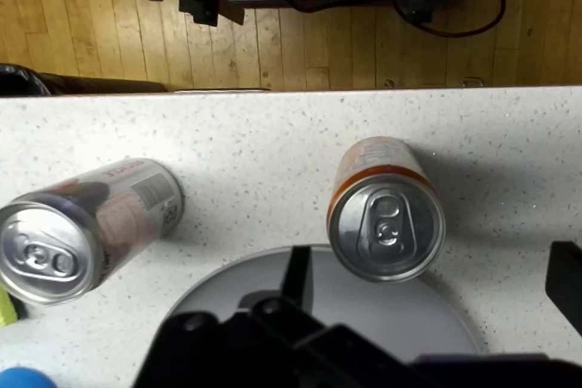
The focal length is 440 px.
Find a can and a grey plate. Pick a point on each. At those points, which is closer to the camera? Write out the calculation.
Can: at (64, 235), depth ≈ 20.9 cm
Grey plate: at (398, 313), depth ≈ 33.4 cm
Compare the depths: 20.9 < 33.4
Closer to the camera: can
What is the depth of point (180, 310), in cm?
33.1
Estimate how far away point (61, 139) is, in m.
0.303
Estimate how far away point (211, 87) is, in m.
1.134
